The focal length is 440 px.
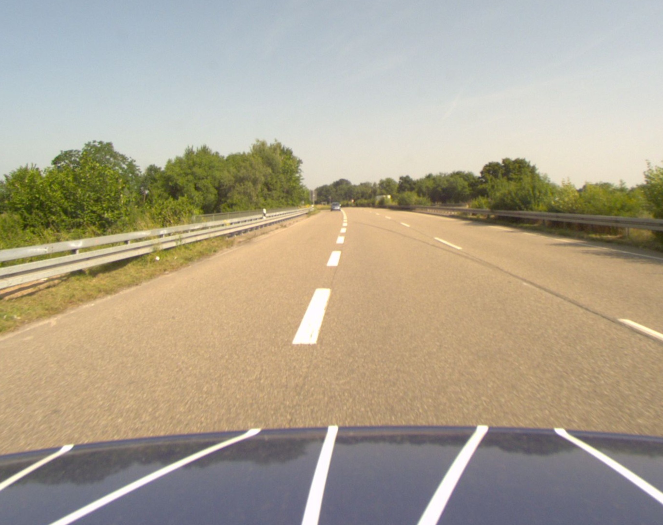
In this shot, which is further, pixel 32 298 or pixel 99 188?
pixel 99 188

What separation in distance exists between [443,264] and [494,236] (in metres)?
7.77

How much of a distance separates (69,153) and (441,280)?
84.3 meters

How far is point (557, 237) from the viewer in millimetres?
16245

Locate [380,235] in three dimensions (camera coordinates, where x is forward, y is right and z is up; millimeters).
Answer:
(20607, 2260, 1317)

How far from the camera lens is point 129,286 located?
30.8 ft

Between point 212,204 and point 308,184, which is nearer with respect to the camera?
point 212,204

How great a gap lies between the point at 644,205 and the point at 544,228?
6718 millimetres

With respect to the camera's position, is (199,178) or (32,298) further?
(199,178)

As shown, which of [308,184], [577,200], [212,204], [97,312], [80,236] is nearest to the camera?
[97,312]

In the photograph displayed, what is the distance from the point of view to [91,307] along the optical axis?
771 cm

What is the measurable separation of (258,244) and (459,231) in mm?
9517

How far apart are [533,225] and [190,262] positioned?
52.6 feet

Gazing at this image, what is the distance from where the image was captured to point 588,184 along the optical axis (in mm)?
16600

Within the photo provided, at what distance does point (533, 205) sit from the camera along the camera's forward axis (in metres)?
21.1

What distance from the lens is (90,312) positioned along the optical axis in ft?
24.5

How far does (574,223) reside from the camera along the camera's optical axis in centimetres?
1598

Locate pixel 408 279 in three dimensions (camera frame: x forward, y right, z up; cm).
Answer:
(937, 161, -33)

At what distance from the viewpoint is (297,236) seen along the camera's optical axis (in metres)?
22.0

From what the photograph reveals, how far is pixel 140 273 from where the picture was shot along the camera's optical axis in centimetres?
1079

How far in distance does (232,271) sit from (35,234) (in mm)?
6437

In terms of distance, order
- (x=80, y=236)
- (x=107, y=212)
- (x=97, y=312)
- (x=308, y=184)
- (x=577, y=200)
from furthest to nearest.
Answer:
(x=308, y=184)
(x=577, y=200)
(x=107, y=212)
(x=80, y=236)
(x=97, y=312)

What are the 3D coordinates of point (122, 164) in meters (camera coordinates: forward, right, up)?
(76.32, -36.91, 17.35)
